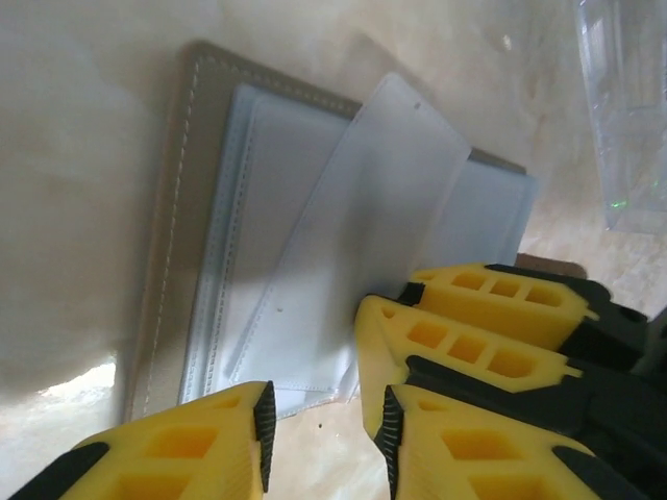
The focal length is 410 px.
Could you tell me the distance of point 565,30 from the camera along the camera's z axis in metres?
0.181

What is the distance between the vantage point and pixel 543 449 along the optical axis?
0.205 ft

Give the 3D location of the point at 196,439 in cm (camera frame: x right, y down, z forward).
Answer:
(-2.3, 3.2, 7.1)

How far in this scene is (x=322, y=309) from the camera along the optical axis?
0.415 ft

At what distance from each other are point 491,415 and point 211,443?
0.164ft

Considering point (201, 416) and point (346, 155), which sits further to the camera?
point (346, 155)

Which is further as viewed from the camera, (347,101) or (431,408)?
(347,101)

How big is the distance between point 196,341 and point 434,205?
0.296ft

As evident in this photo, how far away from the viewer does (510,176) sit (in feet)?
0.557

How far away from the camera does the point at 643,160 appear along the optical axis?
0.291 meters

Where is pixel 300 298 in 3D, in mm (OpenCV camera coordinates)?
(-8, 13, 120)

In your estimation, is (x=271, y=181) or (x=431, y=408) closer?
(x=431, y=408)

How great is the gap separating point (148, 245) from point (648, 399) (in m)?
0.118

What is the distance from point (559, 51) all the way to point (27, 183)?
208 mm

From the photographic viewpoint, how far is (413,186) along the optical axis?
5.32 inches

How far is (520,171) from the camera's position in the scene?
0.632 ft

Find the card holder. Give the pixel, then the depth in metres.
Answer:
(182,207), 0.097 metres

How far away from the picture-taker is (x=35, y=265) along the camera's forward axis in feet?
0.273
